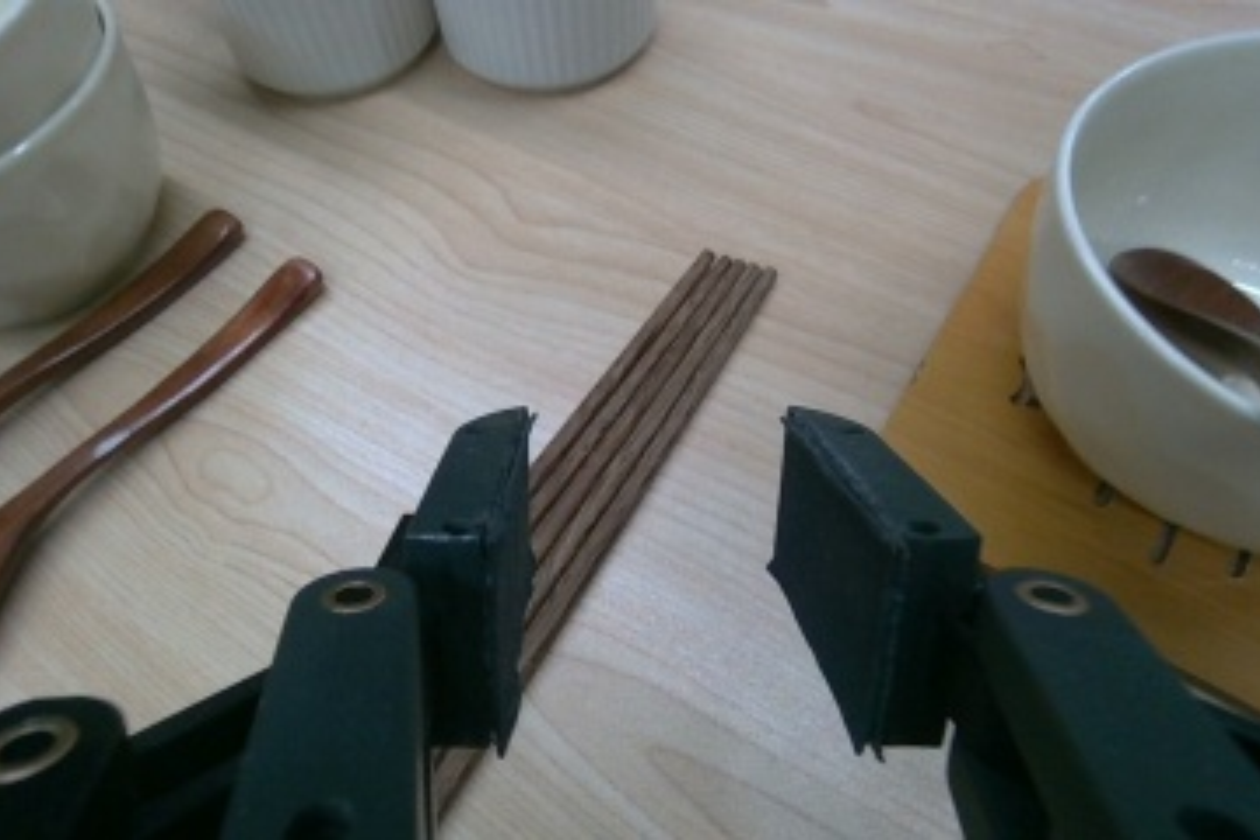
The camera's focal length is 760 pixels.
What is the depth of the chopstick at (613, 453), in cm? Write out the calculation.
True size ~ 2.8 cm
Edges: (567, 425), (653, 478)
Size in the image = sqrt((653 - 567)**2 + (478 - 425)**2) = 101 px
Depth = focal length * true size / size in the image = 760 * 2.8 / 101 = 21.1 cm
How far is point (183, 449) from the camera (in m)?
0.217
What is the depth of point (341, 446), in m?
0.213
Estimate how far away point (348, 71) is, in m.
0.284
